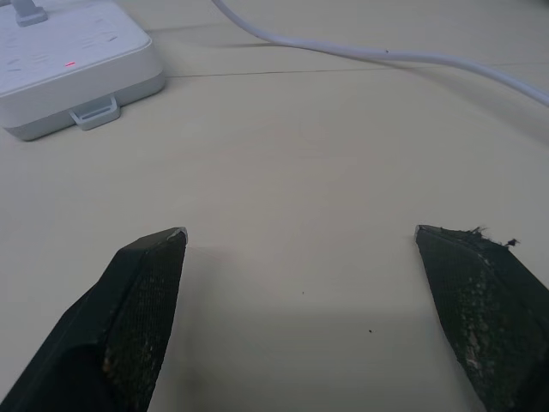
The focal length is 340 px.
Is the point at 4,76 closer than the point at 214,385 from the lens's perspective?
No

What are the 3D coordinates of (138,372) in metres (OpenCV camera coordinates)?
(-0.027, 0.033, 0.066)

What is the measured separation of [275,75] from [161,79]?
0.210 feet

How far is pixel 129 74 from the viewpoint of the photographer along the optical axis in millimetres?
174

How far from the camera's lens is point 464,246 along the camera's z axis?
0.075m

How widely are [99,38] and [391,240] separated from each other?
0.186 m

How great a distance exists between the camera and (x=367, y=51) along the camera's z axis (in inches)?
7.67

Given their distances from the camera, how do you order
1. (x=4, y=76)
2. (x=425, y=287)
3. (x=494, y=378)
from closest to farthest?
(x=494, y=378)
(x=425, y=287)
(x=4, y=76)

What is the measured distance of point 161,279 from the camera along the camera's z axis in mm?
79

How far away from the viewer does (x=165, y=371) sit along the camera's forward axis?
8.5 cm

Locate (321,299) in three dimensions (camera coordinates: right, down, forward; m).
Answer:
(0.014, 0.027, 0.099)

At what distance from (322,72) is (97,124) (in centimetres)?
12.6

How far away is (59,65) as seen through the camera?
164 mm

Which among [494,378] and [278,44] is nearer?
[494,378]

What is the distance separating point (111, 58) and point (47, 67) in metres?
0.031

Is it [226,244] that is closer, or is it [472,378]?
[472,378]

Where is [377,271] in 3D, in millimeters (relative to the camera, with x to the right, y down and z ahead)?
(32, 19, 103)

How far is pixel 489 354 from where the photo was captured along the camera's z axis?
2.59 inches

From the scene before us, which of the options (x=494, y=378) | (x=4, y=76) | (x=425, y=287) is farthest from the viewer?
(x=4, y=76)

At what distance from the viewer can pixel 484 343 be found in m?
0.067

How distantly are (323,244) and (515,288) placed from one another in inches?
2.25

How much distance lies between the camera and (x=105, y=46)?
17.5cm

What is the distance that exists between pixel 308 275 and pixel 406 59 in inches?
5.87
